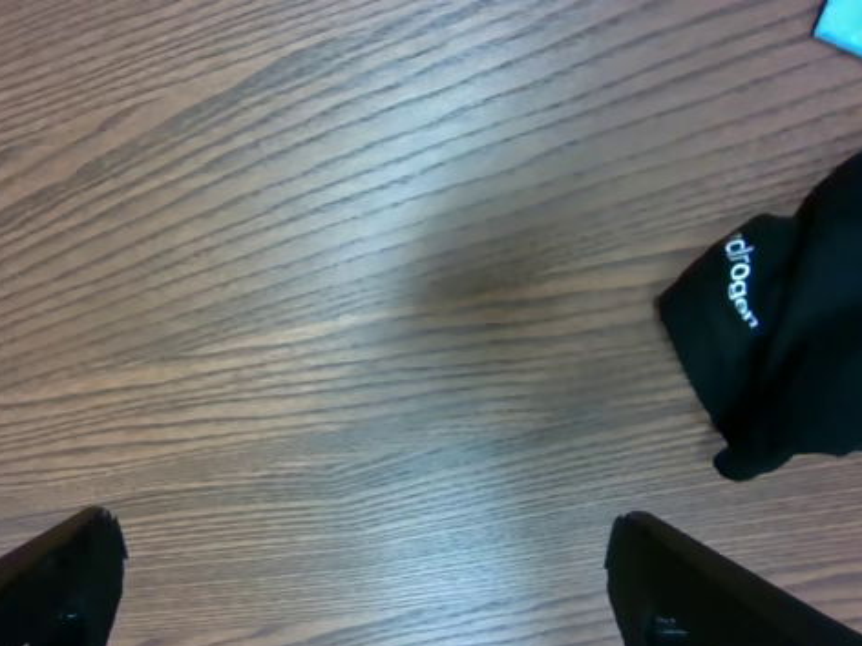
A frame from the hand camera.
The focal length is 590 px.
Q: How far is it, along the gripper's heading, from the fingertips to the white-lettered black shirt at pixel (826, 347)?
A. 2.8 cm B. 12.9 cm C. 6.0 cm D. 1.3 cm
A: B. 12.9 cm
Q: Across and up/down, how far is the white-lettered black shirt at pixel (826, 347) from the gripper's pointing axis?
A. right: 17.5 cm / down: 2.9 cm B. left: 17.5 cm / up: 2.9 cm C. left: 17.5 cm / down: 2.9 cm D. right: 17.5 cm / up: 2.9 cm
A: A. right: 17.5 cm / down: 2.9 cm
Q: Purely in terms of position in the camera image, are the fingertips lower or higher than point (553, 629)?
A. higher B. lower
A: A. higher
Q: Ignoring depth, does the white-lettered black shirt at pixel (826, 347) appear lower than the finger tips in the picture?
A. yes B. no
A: B. no
